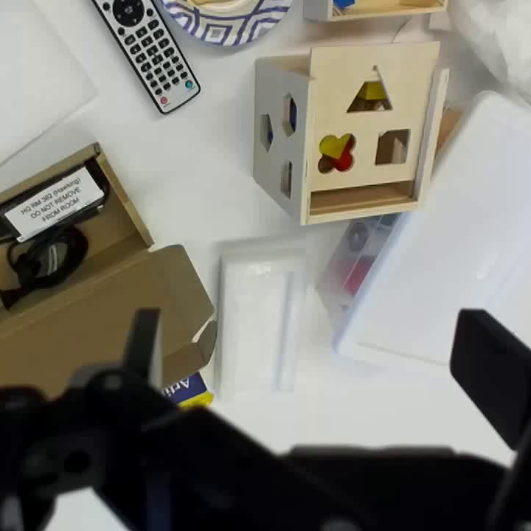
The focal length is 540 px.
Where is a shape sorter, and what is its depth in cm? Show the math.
Position in the image: (365, 122)
Edge pixels: (254, 139), (439, 127)
Size in the image = √((439 − 254)² + (139 − 127)²) = 185 px
Actual size ≈ 19.3 cm
Depth = focal length × actual size / size in the image = 540 × 19.3 / 185 = 56.3 cm
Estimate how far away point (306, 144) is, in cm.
50.0
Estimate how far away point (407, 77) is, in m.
0.501
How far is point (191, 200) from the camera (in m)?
0.646
